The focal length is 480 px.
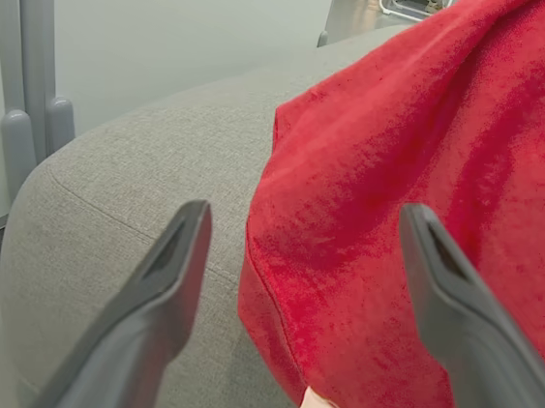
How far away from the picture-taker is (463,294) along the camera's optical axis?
0.263 ft

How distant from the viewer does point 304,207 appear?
0.18 m

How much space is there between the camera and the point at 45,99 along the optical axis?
0.66m

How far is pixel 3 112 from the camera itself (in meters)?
0.61

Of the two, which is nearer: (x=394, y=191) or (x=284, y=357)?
(x=394, y=191)

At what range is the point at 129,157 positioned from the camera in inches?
15.33

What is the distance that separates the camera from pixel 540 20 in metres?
0.13

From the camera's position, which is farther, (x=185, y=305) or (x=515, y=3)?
(x=515, y=3)

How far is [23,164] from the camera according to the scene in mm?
659

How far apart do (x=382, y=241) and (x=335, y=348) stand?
47 millimetres

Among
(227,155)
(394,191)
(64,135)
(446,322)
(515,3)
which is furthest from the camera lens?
(64,135)

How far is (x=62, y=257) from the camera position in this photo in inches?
14.23

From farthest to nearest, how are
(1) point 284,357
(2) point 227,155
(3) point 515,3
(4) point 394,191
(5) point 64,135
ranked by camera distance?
(5) point 64,135, (2) point 227,155, (1) point 284,357, (4) point 394,191, (3) point 515,3

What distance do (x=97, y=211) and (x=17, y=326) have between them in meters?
0.15

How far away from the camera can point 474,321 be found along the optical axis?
0.08m

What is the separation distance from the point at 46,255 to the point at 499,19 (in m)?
0.35

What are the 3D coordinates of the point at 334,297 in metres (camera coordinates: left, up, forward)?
(-0.025, -0.037, 0.188)

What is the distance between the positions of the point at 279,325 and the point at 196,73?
79.7cm

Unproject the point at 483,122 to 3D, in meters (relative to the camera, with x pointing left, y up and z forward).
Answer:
(-0.067, 0.026, 0.146)

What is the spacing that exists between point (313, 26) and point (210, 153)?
3.196ft

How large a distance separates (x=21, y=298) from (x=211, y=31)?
657 millimetres

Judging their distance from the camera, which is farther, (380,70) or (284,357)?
(284,357)

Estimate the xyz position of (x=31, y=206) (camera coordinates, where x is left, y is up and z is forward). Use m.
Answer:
(0.193, -0.002, 0.384)
